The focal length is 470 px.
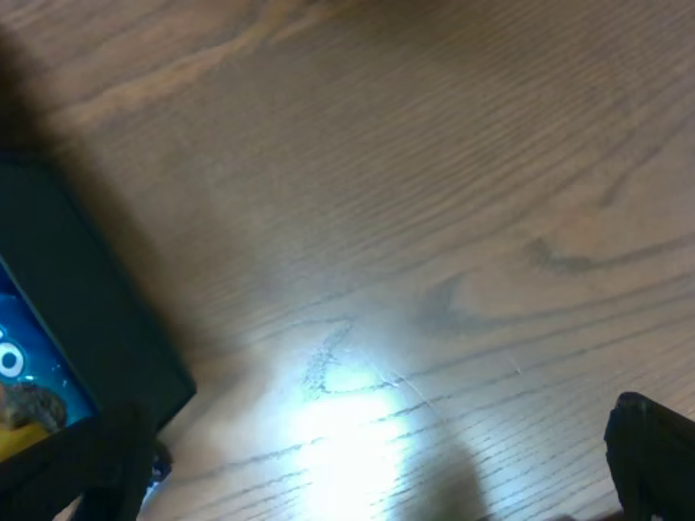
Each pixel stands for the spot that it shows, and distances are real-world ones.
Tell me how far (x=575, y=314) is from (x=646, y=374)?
2.49 inches

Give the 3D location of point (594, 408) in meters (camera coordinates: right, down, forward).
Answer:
(0.165, 0.099, 0.303)

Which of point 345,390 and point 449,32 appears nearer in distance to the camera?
point 449,32

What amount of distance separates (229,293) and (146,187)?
0.086 meters

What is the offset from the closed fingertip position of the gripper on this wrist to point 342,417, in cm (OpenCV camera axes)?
(-0.9, 7.2, 22.5)

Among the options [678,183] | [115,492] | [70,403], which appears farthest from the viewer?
[678,183]

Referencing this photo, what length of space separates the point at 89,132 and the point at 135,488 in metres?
0.281

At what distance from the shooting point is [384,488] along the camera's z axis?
32.3cm

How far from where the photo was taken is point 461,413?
312mm

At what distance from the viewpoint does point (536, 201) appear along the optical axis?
0.950ft

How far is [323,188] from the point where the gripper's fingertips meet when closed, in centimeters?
22.2

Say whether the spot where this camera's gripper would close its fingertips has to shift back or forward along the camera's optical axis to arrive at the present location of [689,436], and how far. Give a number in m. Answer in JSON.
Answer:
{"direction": "back", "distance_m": 0.025}

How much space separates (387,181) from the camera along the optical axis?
0.296 m

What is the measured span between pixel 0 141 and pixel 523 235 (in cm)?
34.2

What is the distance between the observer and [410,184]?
0.969 ft

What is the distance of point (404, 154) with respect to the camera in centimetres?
29.3

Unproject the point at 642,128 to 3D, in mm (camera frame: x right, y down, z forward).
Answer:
(183, -82, 278)

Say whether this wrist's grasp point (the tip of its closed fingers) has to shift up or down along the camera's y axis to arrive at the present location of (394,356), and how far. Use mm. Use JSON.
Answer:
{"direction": "down", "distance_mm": 29}

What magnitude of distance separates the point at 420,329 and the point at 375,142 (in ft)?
0.405

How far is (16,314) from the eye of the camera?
246 mm

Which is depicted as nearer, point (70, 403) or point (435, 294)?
point (70, 403)

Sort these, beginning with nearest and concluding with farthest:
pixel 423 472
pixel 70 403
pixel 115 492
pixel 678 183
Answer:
pixel 115 492, pixel 70 403, pixel 678 183, pixel 423 472

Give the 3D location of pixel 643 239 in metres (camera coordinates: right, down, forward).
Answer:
(0.189, -0.013, 0.286)

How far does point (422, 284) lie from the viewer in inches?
11.92

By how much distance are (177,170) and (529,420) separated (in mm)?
284

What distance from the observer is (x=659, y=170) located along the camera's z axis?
280 millimetres

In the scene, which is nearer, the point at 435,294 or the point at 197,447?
the point at 435,294
